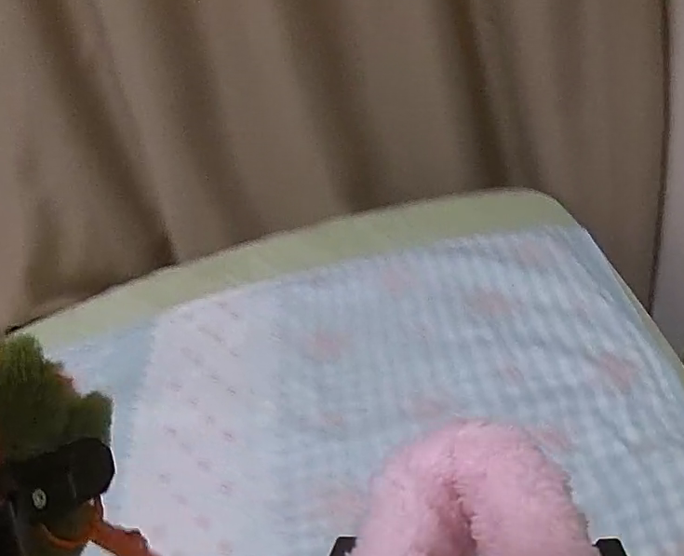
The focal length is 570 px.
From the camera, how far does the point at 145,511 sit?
496mm

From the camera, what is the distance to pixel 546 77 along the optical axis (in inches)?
28.81

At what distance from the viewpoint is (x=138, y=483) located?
527 millimetres

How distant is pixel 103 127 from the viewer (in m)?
0.81

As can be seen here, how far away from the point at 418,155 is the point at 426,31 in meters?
0.20

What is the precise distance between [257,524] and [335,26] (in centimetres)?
63.5

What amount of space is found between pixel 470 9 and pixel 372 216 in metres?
0.34

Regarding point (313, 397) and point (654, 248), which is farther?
point (654, 248)

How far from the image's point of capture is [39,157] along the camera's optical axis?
77.0cm

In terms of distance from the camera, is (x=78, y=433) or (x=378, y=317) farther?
(x=378, y=317)

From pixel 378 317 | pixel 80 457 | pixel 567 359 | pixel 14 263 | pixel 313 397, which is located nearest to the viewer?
pixel 80 457

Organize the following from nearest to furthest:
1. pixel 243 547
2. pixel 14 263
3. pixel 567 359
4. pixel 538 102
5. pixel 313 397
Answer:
pixel 243 547 < pixel 567 359 < pixel 313 397 < pixel 538 102 < pixel 14 263

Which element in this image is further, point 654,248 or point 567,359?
point 654,248

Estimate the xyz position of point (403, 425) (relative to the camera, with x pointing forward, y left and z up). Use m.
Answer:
(0.494, -0.054, -0.130)

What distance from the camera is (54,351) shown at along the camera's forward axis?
778mm

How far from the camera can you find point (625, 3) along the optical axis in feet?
2.04

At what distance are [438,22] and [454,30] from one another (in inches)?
1.15

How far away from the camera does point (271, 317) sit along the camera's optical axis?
674 millimetres

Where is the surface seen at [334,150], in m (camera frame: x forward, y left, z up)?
(0.836, 0.017, 0.189)

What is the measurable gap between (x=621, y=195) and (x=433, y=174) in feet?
0.95

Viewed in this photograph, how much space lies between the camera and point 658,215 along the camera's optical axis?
0.78 meters

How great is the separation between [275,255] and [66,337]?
348mm

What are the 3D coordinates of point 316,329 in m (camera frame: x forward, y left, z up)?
(0.633, 0.028, -0.056)
